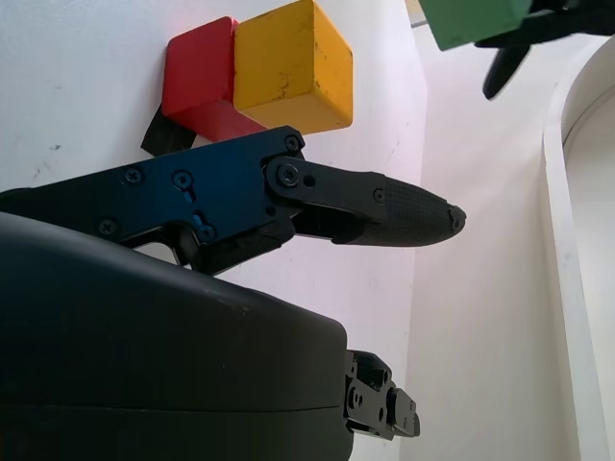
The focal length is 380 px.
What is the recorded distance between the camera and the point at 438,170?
2.641 ft

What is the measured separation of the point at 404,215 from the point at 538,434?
615mm

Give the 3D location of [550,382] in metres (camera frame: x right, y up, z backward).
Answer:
(0.357, -0.231, -0.569)

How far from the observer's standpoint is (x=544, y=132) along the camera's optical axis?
25.06 inches

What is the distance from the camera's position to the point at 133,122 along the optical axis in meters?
0.20

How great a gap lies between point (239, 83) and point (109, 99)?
0.07m

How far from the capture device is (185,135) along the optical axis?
0.736 ft

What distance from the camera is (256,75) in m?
0.18

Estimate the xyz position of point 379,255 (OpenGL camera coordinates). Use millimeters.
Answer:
(86, -33, -514)

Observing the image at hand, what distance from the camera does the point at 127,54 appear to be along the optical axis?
0.636 feet

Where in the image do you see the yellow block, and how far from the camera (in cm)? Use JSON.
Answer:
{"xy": [289, 67], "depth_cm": 17.6}

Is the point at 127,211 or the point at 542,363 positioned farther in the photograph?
the point at 542,363

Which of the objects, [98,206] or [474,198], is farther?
[474,198]

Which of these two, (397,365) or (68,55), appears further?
(397,365)

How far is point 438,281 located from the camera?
0.71m

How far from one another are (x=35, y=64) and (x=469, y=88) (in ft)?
2.85

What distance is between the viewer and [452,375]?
2.095ft

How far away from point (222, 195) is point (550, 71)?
918 mm
